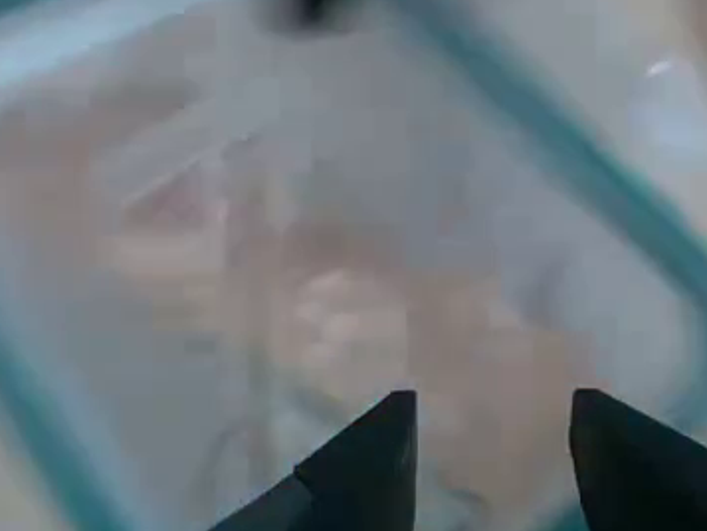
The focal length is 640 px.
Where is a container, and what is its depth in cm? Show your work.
Pixel: (228, 224)
Edges: (34, 470), (476, 23)
Size in the image = sqrt((476 - 34)^2 + (470 - 23)^2) = 629 px
Physical size: about 19.8 cm
Distance from the camera = focal length * physical size / size in the image = 640 * 19.8 / 629 = 20.1 cm
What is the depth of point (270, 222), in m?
0.193
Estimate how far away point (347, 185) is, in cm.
20.1
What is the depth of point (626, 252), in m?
0.203
